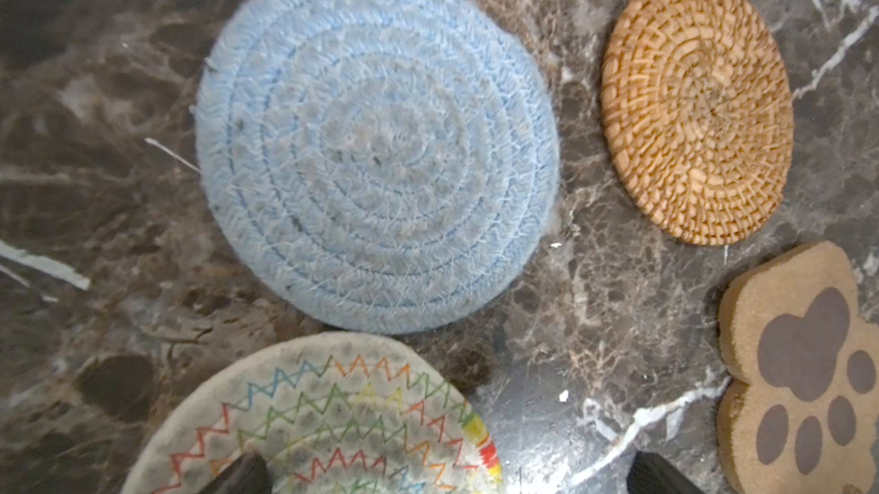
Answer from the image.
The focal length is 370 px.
What is the vertical displacement of the blue-grey coaster at (380, 159) from the gripper axis in the tool frame?
Answer:
up 2.6 inches
on the wrist cam picture how far up or down is the rattan coaster at (696, 98) from where the fingers aim
Answer:
up 3.1 inches
Is the rattan coaster at (696, 98) left or right of the gripper, and by how much?
Answer:
right 4.0 inches
